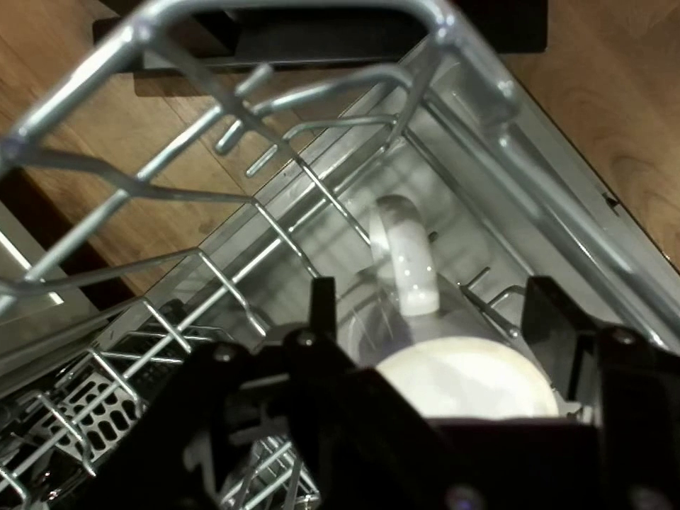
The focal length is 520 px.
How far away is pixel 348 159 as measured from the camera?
637 millimetres

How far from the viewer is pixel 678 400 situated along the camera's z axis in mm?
114

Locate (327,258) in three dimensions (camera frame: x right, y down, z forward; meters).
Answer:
(-0.016, 0.005, 0.675)

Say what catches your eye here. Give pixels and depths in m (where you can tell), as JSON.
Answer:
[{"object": "white mug", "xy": [467, 378], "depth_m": 0.173}, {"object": "wire rack", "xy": [78, 88]}]

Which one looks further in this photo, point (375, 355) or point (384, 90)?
point (384, 90)

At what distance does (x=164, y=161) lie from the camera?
14.0 centimetres

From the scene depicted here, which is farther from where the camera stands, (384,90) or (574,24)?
(574,24)

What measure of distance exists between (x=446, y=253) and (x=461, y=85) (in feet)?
0.684

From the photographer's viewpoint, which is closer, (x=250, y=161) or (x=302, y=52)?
(x=302, y=52)

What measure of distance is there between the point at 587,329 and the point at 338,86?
98 mm

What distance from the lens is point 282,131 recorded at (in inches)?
34.46

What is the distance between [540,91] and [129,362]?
712 millimetres

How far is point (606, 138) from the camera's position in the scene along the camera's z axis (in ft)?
2.703

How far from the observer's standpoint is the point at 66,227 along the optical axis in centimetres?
89.8

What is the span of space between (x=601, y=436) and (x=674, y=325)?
0.059 meters

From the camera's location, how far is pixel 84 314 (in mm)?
729

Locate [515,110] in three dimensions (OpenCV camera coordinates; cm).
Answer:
(3.4, -2.8, 10.0)

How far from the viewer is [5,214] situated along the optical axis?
74.3 centimetres
